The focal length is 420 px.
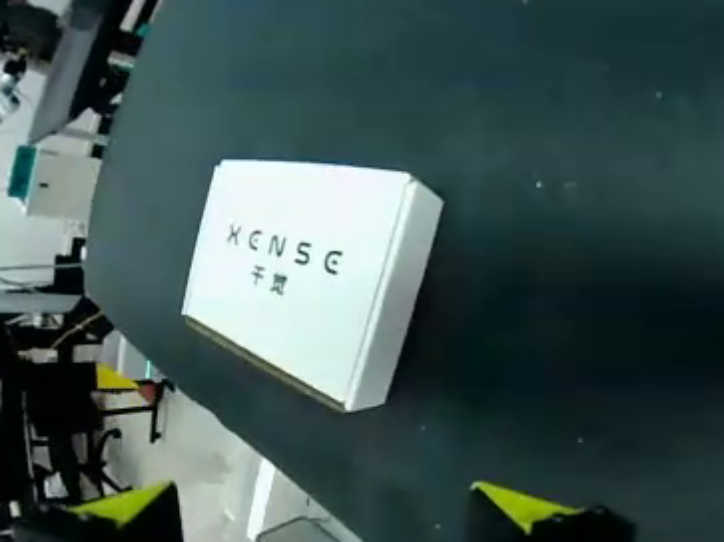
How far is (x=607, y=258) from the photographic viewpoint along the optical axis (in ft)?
0.678

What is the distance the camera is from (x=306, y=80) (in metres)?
0.362

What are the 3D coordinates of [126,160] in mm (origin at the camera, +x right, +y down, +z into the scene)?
(-382, -198, 602)

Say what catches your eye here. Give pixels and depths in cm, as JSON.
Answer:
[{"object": "box", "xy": [310, 275], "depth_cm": 28.0}]

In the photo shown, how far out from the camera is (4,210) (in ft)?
6.776

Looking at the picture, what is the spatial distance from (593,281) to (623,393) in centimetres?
6.4

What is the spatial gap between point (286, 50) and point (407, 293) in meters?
0.292

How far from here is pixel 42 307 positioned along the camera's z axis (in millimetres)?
1465

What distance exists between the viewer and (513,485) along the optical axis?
0.713ft

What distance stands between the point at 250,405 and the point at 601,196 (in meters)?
0.328

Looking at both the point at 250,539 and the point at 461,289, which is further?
the point at 250,539

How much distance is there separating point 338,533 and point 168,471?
1236 millimetres

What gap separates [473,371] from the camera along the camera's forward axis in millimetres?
245

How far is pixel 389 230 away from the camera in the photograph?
0.247 m

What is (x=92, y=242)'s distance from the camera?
0.662 metres

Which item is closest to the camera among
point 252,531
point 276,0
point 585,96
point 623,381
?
point 623,381

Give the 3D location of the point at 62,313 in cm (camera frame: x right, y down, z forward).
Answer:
(-137.4, 15.4, 156.8)

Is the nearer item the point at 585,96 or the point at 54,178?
the point at 585,96
